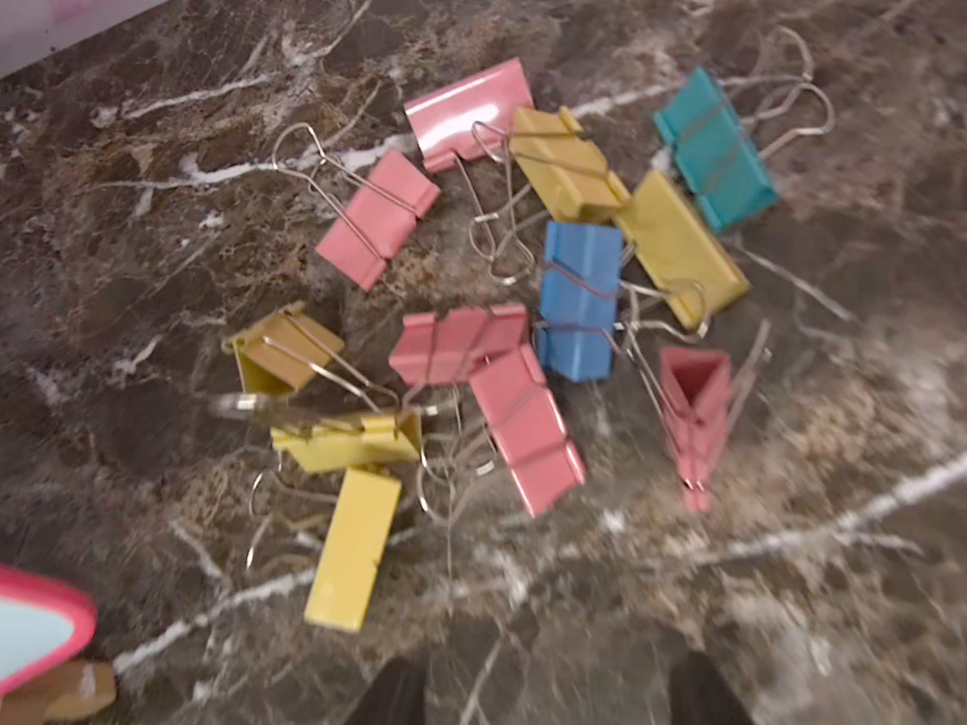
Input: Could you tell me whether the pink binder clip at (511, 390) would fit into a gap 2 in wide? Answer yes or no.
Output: Yes.
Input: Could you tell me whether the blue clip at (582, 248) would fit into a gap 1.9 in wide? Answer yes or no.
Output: Yes.
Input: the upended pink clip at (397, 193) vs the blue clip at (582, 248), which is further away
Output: upended pink clip
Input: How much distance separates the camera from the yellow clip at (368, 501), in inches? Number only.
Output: 8.6
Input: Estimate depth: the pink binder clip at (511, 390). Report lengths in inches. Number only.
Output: 8.2
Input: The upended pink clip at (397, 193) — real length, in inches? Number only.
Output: 2.0
